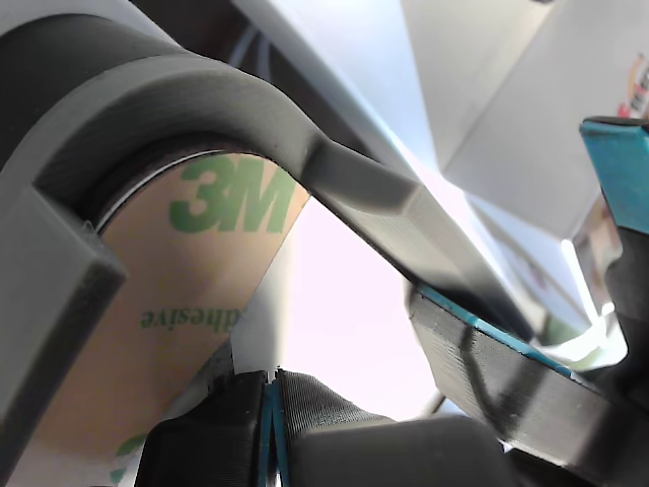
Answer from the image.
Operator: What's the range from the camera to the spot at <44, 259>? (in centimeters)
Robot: 7.8 cm
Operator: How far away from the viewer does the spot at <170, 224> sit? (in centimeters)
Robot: 9.8 cm
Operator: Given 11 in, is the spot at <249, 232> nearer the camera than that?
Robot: Yes
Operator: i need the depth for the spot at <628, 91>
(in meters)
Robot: 0.314 m
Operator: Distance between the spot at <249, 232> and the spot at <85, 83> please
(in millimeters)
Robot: 36 mm
